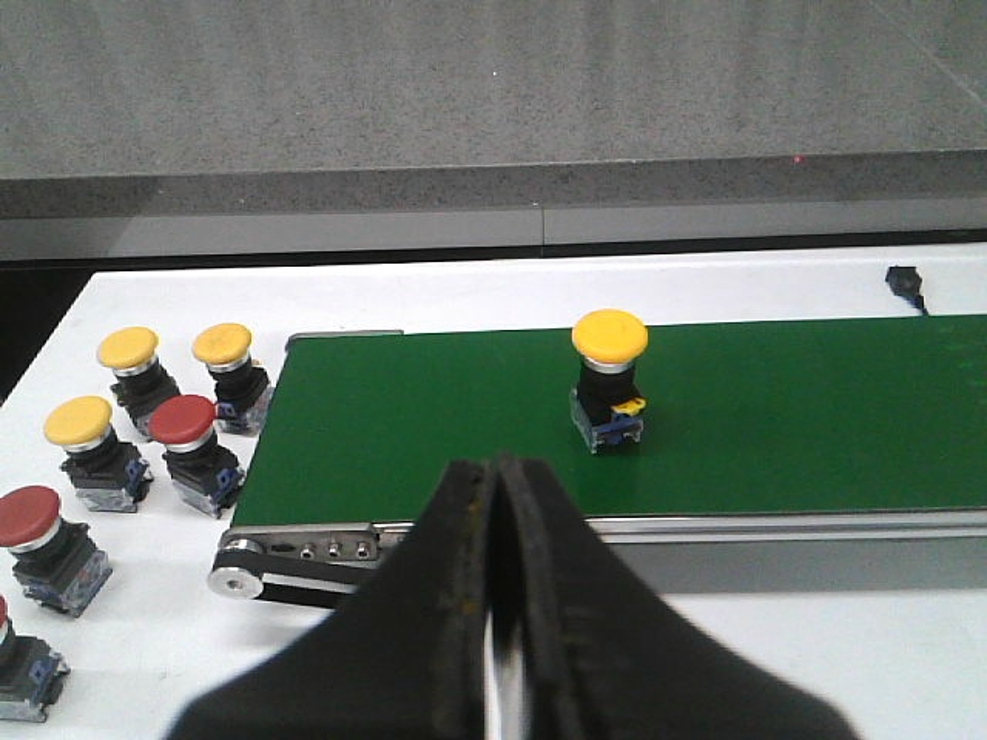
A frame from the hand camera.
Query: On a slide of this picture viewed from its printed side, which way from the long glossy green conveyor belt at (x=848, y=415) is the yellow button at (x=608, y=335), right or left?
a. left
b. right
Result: a.
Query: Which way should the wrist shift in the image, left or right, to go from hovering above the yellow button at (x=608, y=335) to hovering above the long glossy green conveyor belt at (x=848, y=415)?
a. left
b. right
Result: b.
